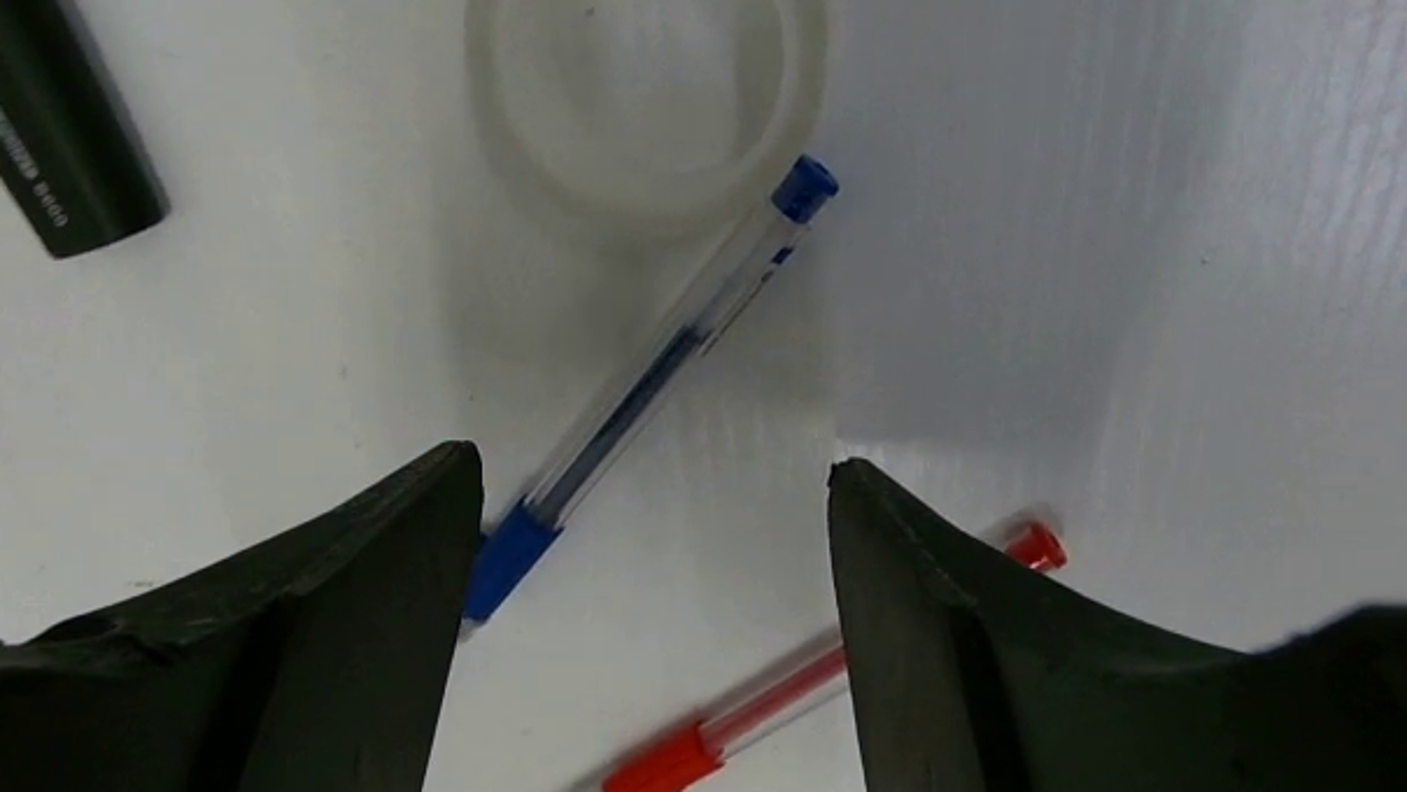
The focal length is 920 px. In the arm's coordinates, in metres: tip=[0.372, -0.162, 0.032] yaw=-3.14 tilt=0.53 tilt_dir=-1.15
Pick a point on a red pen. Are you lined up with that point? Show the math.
Red pen: pixel (679, 760)
Spot straight below the gripper: (677, 425)
Gap right in the picture ≈ 0.001 m
Gap up in the picture ≈ -0.078 m
Picture right, in the arm's axes = (cos(yaw), sin(yaw)) = (cos(-3.14), sin(-3.14)) = (-1.000, -0.002)
Picture up, in the arm's axes = (-sin(yaw), cos(yaw)) = (0.002, -1.000)
Move = gap right · picture right + gap up · picture up = 0.001 · (-1.000, -0.002) + (-0.078) · (0.002, -1.000) = (-0.001, 0.078) m
Target = tip + move = (0.372, -0.162) + (-0.001, 0.078) = (0.371, -0.084) m
Length of the move = √((-0.001)² + 0.078²) = 0.078 m
Lined up (within 0.02 m)? 0.078 ≥ 0.02, so no
